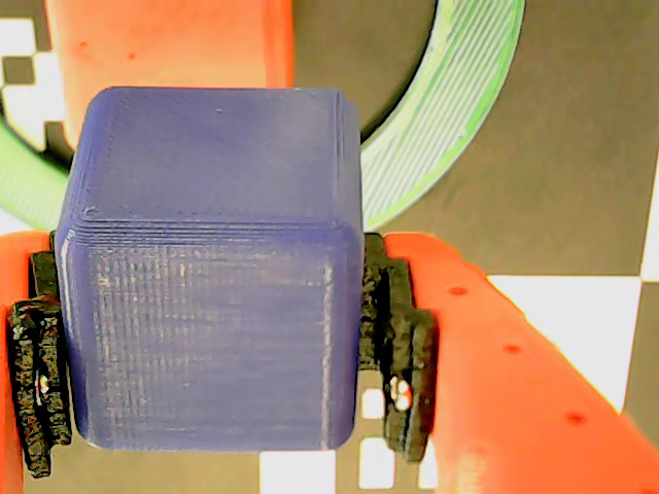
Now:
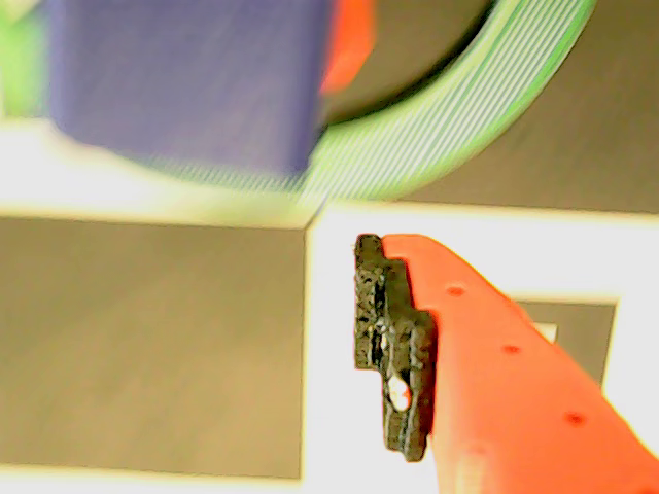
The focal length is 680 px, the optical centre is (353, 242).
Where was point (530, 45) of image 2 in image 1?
[448, 108]
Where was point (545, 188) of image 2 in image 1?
[475, 232]
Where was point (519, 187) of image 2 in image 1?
[451, 232]
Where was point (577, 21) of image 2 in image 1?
[489, 83]
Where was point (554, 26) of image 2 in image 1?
[468, 89]
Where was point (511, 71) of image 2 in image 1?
[432, 132]
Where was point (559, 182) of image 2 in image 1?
[488, 226]
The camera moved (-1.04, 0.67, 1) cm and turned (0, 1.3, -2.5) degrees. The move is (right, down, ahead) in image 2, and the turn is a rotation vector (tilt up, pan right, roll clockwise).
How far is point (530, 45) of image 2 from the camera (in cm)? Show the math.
Match in image 1: (448, 108)
Lens distortion: small
Without the rotation = (448, 108) rotated by (0, -1.3, 2.5) degrees = (438, 112)
Disparity in x = 438 − 530 = -92 px
Pixels from centre = 438 − 353 = 85 px
Depth = (focal length × move right − pixels from centre × move ahead) / disparity = (680 × (-1.04) − 85 × 1) / (-92) = (-707.2 − 85) / (-92) = -792.2 / (-92) = 8.6 cm
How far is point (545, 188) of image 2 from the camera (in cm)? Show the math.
Match in image 1: (475, 232)
Lens distortion: small
Without the rotation = (475, 232) rotated by (0, -1.3, 2.5) degrees = (459, 237)
Disparity in x = 459 − 545 = -86 px
Pixels from centre = 459 − 353 = 106 px
Depth = (focal length × move right − pixels from centre × move ahead) / disparity = (680 × (-1.04) − 106 × 1) / (-86) = (-707.2 − 106) / (-86) = -813.2 / (-86) = 9.5 cm
